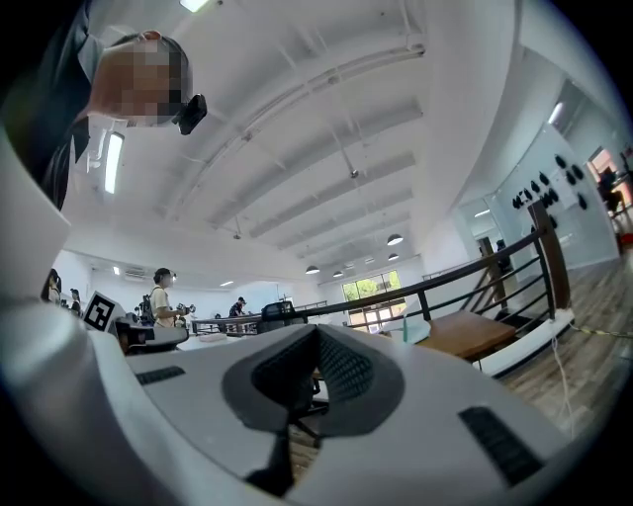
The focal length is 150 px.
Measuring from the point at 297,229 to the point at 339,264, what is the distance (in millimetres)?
2582

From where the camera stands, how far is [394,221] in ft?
18.865

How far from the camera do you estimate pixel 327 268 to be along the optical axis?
22.157 ft

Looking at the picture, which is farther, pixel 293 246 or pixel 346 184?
pixel 293 246

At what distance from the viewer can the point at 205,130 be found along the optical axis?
1.535 m

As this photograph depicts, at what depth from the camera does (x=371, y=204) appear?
15.764ft

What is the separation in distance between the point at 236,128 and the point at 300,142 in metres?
1.155

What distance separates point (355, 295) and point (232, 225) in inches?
212.46

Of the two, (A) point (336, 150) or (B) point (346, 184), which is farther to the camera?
(B) point (346, 184)

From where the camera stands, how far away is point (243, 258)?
4923 millimetres

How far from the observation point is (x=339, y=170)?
3340 mm

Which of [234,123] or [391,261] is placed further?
[391,261]

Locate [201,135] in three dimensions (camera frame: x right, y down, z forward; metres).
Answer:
(-1.723, -1.698, 1.578)

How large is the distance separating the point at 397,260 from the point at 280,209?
5.104m

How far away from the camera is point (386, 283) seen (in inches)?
229.61

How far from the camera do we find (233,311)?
4.816 metres

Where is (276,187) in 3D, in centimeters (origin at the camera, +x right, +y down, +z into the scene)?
(-86.5, -134.8, 307.4)

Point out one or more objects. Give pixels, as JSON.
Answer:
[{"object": "table", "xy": [464, 334]}]
